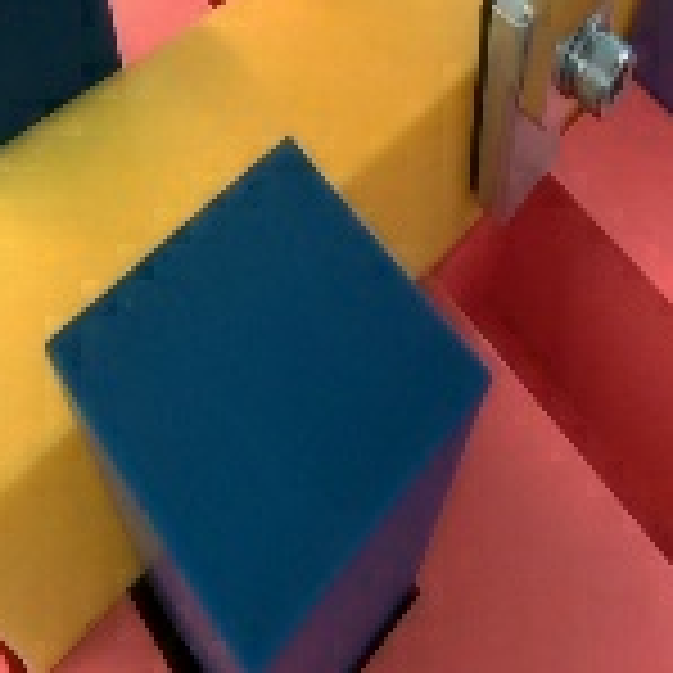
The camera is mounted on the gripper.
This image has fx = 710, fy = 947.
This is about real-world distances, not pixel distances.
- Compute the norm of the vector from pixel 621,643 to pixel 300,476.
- Somewhere around 73 millimetres.
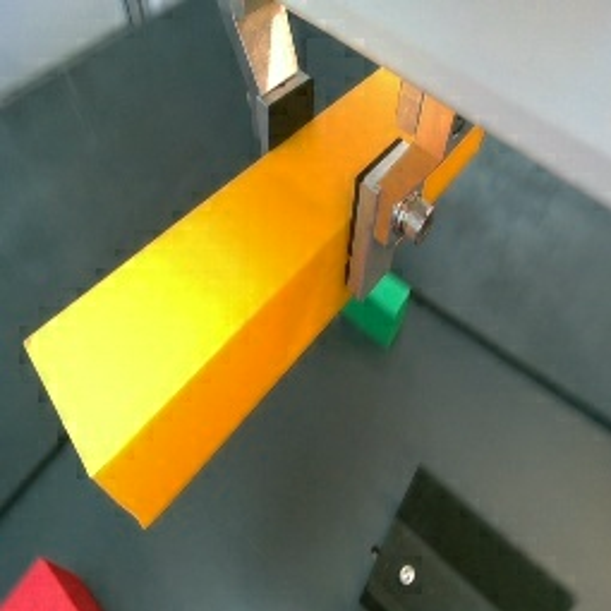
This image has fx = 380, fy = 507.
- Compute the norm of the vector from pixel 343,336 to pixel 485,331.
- Somewhere around 148 millimetres.
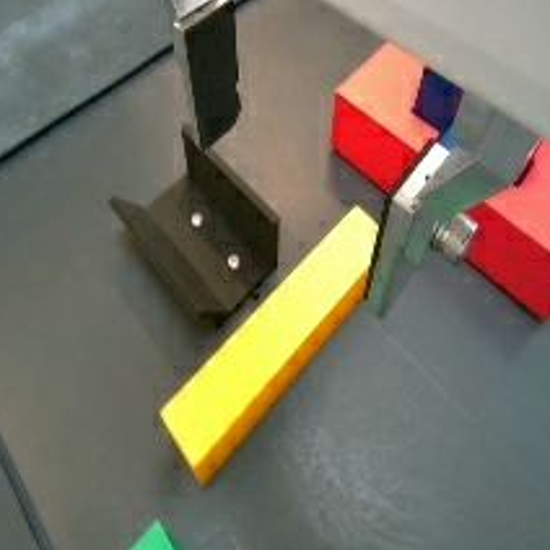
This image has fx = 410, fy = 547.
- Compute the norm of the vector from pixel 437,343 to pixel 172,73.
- Somewhere around 367 millimetres.
